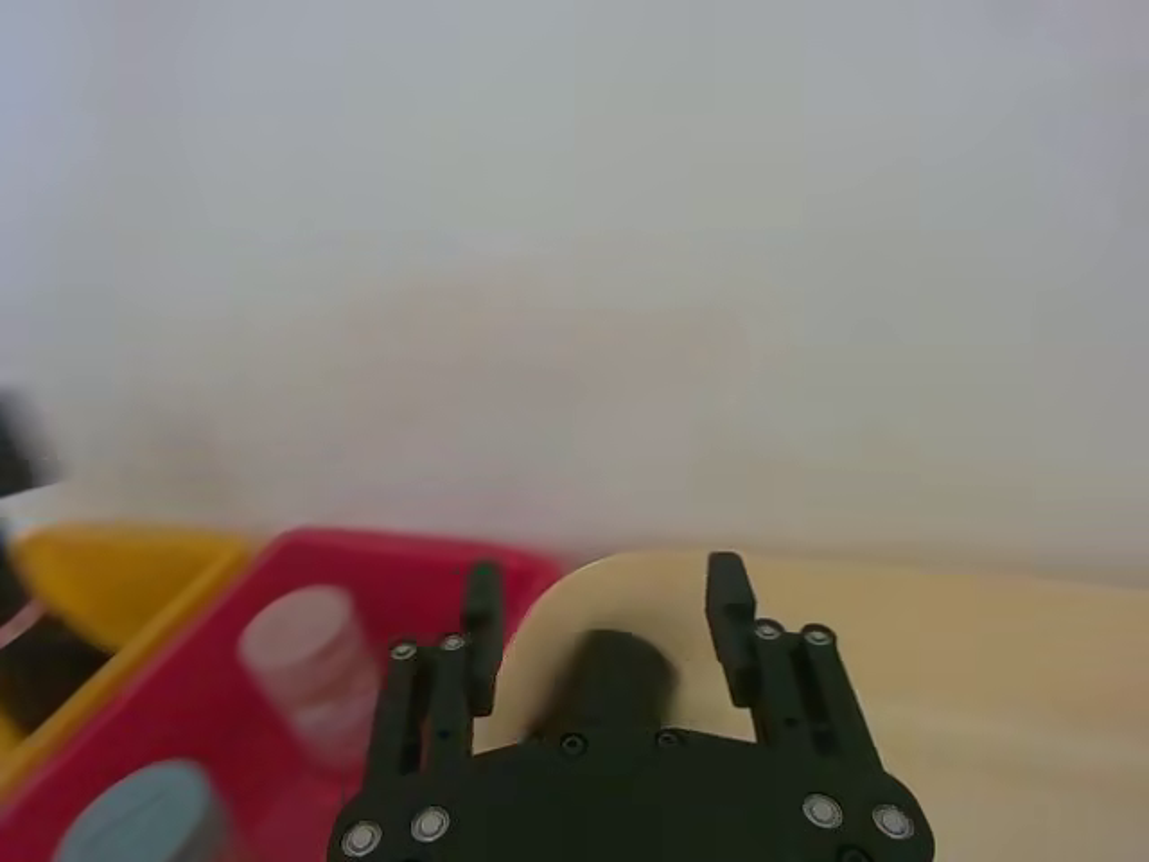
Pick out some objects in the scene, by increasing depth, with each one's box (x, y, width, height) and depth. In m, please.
- blue-grey lid jar: [54, 761, 176, 101], 0.246 m
- pink bottle: [239, 585, 142, 185], 0.306 m
- black cylindrical object: [531, 630, 146, 110], 0.317 m
- red plastic bin: [0, 530, 560, 332], 0.346 m
- yellow plastic bin: [0, 524, 250, 277], 0.452 m

